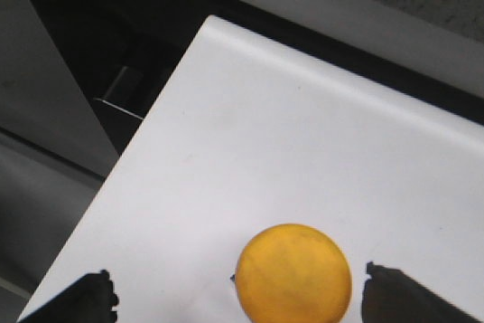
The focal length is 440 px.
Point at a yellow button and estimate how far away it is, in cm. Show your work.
Pixel: (293, 271)
Endpoints: (238, 296), (349, 268)
Size in pixels = sqrt((349 - 238)^2 + (296 - 268)^2) = 114 px
Real size: about 3.8 cm
Distance = focal length * real size / size in pixels = 440 * 3.8 / 114 = 14.7 cm
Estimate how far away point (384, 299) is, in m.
0.106
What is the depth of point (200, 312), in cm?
21.2
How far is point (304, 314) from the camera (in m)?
0.141
